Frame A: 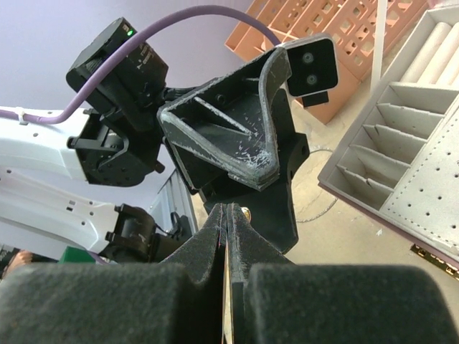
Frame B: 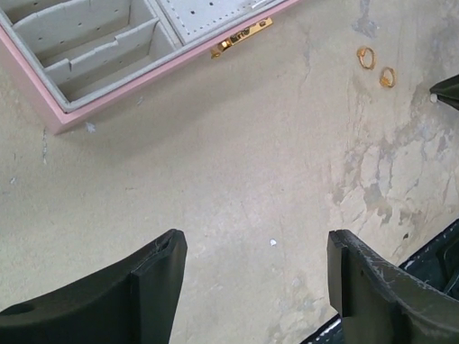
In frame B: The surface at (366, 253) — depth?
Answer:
approx. 4.4 inches
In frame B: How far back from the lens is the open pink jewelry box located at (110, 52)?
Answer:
approx. 7.7 inches
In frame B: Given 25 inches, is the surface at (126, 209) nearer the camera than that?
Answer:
yes
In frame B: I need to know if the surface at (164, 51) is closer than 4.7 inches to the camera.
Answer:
no
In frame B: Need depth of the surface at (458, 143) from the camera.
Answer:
approx. 17.2 inches
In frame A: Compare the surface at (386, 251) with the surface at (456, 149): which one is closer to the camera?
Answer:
the surface at (456, 149)
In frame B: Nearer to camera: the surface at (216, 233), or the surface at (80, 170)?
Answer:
the surface at (80, 170)
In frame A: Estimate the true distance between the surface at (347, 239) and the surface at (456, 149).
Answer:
approx. 5.9 inches
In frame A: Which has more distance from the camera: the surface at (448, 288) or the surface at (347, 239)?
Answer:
the surface at (347, 239)
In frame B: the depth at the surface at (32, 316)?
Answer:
approx. 2.8 inches
